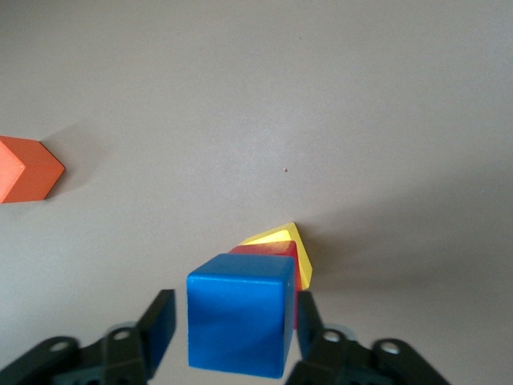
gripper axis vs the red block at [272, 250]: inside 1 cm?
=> No
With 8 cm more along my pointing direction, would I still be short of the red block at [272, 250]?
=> No
